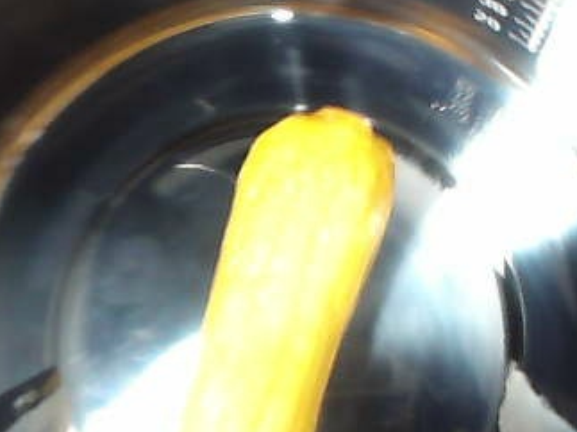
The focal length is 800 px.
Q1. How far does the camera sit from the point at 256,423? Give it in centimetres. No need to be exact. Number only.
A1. 19

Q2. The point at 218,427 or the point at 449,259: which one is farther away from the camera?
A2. point at 449,259

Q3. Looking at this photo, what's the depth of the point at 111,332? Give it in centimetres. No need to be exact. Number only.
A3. 24

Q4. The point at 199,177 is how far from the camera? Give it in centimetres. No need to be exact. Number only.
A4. 24

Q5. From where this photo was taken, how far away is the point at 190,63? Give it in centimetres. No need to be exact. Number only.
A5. 24

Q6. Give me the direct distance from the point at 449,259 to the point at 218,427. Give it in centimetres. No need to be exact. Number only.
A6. 9

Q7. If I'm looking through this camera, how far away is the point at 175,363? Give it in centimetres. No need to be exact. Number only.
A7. 23

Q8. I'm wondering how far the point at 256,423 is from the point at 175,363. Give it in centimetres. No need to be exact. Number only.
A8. 5

